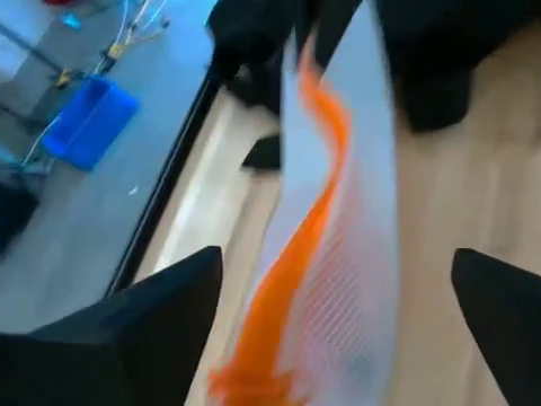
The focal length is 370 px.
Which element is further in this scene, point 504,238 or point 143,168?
point 143,168

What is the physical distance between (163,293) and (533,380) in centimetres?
7.6

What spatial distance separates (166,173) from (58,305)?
1.837 m

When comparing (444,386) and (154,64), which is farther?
(154,64)

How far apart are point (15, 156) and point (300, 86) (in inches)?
147.49

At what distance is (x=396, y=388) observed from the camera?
10.39 inches

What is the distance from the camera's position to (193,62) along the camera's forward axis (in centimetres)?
243.7

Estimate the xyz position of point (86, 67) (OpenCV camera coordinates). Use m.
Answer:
(-1.662, -1.232, 3.448)

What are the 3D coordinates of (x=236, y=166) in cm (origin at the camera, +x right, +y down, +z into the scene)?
(-4.4, -4.8, 49.0)

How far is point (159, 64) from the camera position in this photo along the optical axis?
272.3 centimetres

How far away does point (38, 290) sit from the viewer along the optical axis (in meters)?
2.180

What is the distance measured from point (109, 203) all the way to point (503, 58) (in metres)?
2.192

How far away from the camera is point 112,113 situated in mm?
2488

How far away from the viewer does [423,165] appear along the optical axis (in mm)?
337

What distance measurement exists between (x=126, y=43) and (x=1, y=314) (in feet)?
7.506

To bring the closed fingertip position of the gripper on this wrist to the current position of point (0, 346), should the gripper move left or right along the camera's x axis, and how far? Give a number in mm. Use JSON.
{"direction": "left", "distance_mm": 47}

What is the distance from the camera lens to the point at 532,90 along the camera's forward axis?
0.307 meters

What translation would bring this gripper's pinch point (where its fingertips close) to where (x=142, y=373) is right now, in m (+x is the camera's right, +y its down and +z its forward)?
(-0.042, 0.011, -0.041)

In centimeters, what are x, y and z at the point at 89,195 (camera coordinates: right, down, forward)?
(-112.8, -4.5, 238.2)

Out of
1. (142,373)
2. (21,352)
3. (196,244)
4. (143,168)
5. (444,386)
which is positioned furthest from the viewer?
(143,168)

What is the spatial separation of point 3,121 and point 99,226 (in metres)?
2.270

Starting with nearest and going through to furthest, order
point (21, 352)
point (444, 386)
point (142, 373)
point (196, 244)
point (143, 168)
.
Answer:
point (21, 352) < point (142, 373) < point (444, 386) < point (196, 244) < point (143, 168)

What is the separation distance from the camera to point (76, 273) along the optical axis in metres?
2.045

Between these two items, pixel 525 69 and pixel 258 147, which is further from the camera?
pixel 258 147

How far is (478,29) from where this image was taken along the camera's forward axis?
276 millimetres

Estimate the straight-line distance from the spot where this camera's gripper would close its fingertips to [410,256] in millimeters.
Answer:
222

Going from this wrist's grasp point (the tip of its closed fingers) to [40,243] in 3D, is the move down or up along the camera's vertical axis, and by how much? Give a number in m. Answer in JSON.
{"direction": "down", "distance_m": 0.239}
